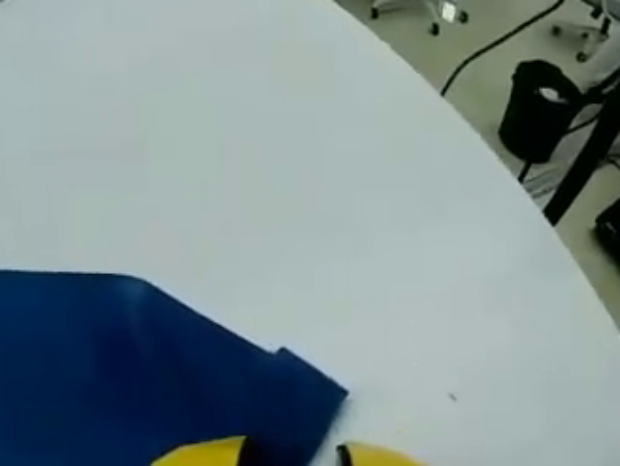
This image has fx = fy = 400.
> I want to know how far the spot at 115,166 is from the camera. In millimeters, please.
204 mm
> Give me the depth of the black bin at 538,108. In millimeters, please.
1053 mm
> What depth does the camera see the blue sleeve at 63,395 at? In millimeters, please.
126 mm
> what depth is the spot at 470,108 at
In millimeters, please.
1378 mm
> Now determine: the spot at 172,212 or the spot at 70,363, which is farther from the camera?
the spot at 172,212
> How far off is the spot at 387,27 from whoever took this picture? In millimeters, please.
1782 mm
